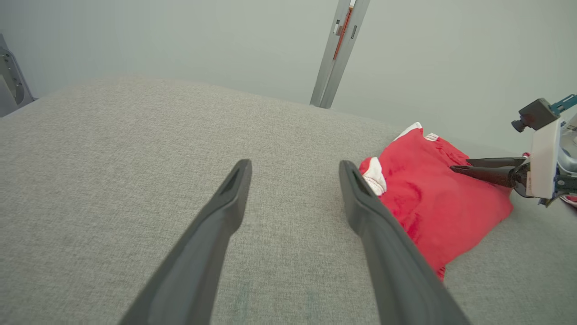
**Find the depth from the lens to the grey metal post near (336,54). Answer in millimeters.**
672 millimetres.

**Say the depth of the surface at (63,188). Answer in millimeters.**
187 millimetres.

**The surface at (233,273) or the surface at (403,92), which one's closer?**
The surface at (233,273).

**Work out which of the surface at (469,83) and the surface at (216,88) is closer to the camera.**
The surface at (216,88).

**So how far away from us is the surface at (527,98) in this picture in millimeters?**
734 millimetres.

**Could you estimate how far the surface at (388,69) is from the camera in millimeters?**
691 millimetres.

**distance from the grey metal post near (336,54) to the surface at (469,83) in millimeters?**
462 millimetres.

